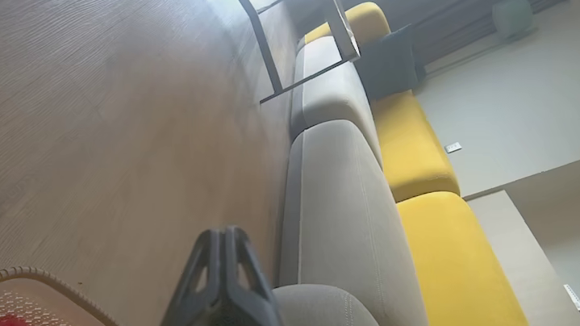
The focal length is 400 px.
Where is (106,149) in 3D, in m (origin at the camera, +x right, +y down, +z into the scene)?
(-0.354, -0.028, 0.720)

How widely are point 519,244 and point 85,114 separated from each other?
6.469 feet

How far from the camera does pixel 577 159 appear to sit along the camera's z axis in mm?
2191

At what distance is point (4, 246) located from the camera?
480 millimetres

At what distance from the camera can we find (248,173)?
1292mm

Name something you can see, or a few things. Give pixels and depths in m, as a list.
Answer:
- table (330, 7): 1.493 m

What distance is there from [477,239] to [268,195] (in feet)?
2.91

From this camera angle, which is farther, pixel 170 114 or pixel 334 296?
pixel 170 114

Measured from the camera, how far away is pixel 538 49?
3.16m

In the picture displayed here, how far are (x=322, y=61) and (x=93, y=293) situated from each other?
6.203ft

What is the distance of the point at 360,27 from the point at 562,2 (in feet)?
6.14

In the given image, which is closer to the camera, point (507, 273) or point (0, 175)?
point (0, 175)

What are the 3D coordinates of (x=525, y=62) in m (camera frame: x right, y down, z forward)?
(1.665, -0.714, 3.097)

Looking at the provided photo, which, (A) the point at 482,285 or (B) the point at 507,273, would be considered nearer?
(A) the point at 482,285

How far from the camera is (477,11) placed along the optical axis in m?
3.44

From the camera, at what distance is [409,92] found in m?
2.74

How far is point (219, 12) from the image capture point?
1609mm

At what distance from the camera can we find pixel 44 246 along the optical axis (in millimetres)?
534
